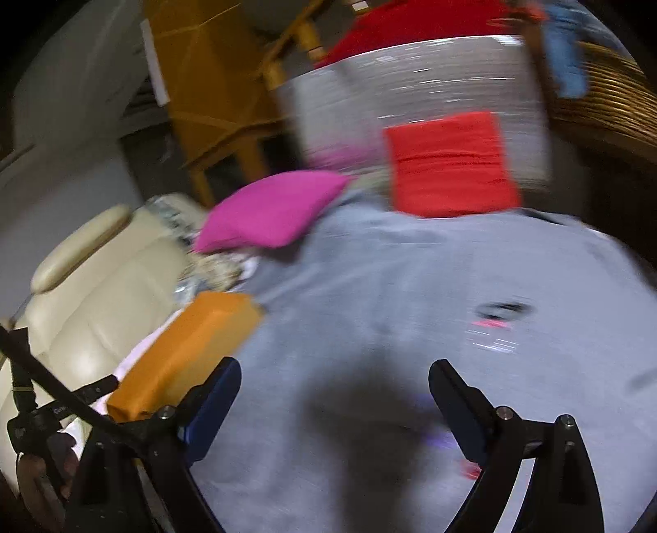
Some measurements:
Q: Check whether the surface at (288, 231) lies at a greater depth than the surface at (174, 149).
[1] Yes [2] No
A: 2
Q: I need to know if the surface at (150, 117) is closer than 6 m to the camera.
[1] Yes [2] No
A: 1
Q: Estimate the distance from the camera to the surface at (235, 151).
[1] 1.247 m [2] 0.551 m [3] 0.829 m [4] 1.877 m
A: 3
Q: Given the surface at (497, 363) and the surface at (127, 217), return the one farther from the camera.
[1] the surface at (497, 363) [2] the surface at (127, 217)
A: 2
